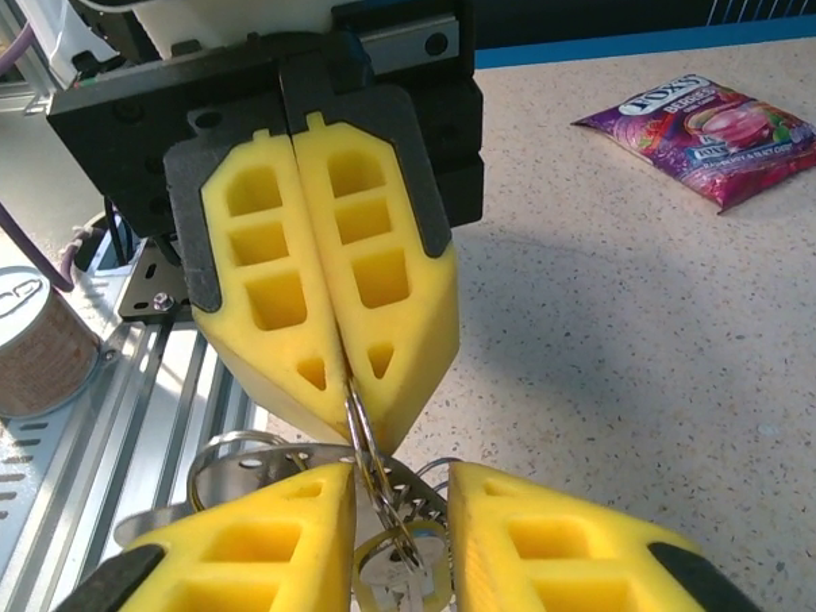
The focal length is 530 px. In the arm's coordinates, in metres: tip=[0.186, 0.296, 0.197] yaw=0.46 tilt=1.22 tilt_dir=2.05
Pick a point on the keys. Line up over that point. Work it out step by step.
Keys: at (403, 582)
Spot straight below the gripper: (404, 508)
Error right in the picture ≈ -0.002 m
Error up in the picture ≈ -0.008 m
Picture right, in the arm's axes = (cos(yaw), sin(yaw)) = (cos(0.46), sin(0.46)) = (0.896, 0.444)
Picture up, in the arm's axes = (-sin(yaw), cos(yaw)) = (-0.444, 0.896)
Move = error right × picture right + error up × picture up = -0.002 × (0.896, 0.444) + (-0.008) × (-0.444, 0.896) = (0.002, -0.008) m
New position = tip + move = (0.186, 0.296) + (0.002, -0.008) = (0.188, 0.288) m
Distance to move = √(0.002² + (-0.008)²) = 0.008 m
Lined up already (within 0.02 m)? 0.008 < 0.02, so yes
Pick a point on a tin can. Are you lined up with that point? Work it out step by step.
Tin can: at (20, 342)
Spot straight below the gripper: (404, 508)
Error right in the picture ≈ -0.221 m
Error up in the picture ≈ 0.143 m
Picture right, in the arm's axes = (cos(yaw), sin(yaw)) = (cos(0.46), sin(0.46)) = (0.896, 0.444)
Picture up, in the arm's axes = (-sin(yaw), cos(yaw)) = (-0.444, 0.896)
Move = error right × picture right + error up × picture up = -0.221 × (0.896, 0.444) + 0.143 × (-0.444, 0.896) = (-0.262, 0.030) m
New position = tip + move = (0.186, 0.296) + (-0.262, 0.030) = (-0.076, 0.326) m
Distance to move = √((-0.262)² + 0.030²) = 0.264 m
Lined up (within 0.02 m)? 0.264 ≥ 0.02, so no
